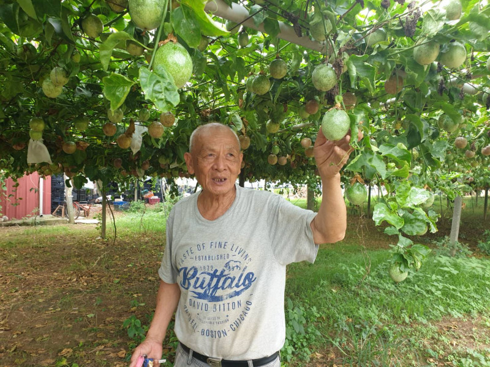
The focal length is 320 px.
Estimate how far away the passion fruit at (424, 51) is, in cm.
137.0
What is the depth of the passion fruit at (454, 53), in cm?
142.2
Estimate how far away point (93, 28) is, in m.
1.582
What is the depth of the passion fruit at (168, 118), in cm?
245.9
